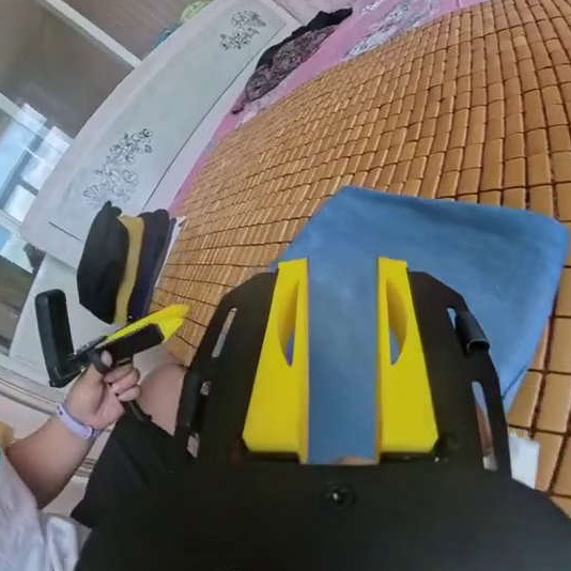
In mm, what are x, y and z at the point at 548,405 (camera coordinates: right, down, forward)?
(197, 100, 164)

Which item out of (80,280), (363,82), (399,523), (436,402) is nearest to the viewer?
(399,523)

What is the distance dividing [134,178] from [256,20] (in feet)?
4.790

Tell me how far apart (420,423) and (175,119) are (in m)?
1.887

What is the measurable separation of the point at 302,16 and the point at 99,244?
2.237m

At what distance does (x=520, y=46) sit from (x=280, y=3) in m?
2.340

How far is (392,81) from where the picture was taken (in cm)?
54.1

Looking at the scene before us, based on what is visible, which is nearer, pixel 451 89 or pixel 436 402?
pixel 436 402

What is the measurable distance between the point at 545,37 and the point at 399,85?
0.318 metres

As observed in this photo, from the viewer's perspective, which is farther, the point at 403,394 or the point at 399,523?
the point at 403,394

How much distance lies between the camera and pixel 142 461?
46.2 cm

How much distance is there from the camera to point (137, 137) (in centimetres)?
143.7

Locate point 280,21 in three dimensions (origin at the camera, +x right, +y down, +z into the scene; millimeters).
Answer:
(-133, -1997, 1774)

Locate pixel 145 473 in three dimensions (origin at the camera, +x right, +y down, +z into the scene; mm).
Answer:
(-251, 319, 441)

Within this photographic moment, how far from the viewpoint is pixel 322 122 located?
0.687 metres

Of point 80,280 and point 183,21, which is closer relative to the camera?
point 80,280

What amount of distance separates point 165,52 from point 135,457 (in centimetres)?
200.7

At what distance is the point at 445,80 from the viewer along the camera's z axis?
41.5 centimetres

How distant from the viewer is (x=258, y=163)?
2.870 feet

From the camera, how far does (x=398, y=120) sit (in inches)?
18.68

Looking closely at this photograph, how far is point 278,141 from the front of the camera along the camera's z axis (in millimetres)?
832

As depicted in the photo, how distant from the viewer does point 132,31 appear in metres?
1.395

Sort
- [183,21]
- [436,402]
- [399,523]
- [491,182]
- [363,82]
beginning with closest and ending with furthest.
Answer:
[399,523], [436,402], [491,182], [363,82], [183,21]
